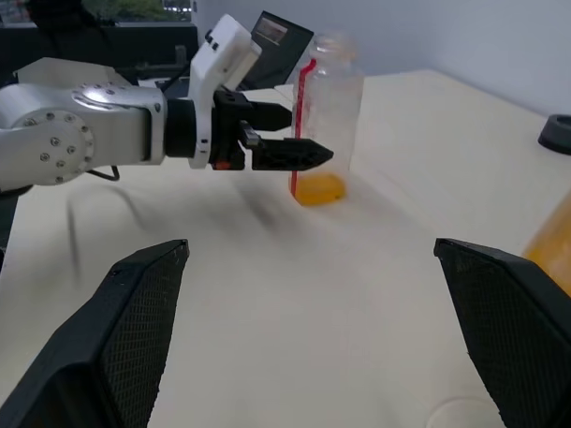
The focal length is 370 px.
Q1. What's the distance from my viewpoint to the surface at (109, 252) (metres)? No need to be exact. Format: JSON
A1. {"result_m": 0.30}

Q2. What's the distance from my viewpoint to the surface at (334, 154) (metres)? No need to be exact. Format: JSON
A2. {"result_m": 0.36}

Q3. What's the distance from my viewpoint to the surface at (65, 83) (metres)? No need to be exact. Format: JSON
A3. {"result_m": 0.27}

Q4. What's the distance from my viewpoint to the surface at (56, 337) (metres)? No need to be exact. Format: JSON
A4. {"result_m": 0.06}

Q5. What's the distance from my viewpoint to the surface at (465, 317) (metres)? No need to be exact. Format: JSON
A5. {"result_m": 0.09}

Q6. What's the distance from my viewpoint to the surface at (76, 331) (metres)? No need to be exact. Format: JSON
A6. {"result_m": 0.06}

